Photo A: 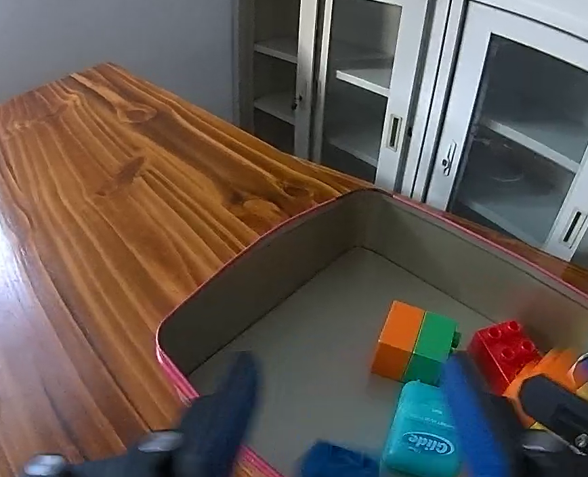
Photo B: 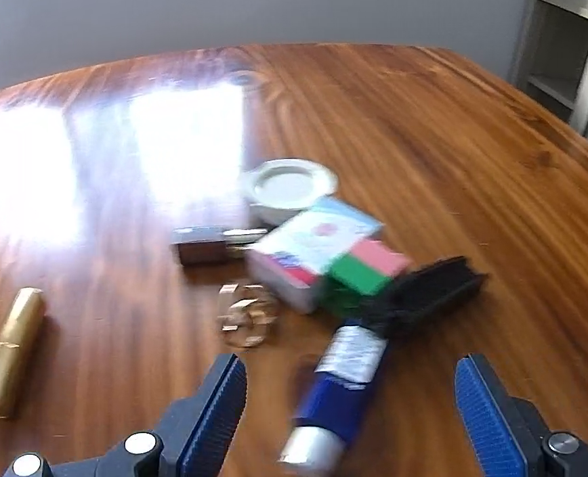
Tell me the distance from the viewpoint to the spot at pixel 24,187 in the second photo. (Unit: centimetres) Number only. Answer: 34.9
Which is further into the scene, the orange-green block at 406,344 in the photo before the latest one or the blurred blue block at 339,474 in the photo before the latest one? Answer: orange-green block
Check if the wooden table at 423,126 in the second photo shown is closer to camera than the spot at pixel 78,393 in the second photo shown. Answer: No.
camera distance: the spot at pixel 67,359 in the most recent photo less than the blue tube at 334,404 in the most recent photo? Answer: No.
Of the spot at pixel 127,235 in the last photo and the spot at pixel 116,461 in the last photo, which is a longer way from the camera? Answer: spot at pixel 127,235 in the last photo
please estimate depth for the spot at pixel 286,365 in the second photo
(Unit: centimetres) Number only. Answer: 21.7
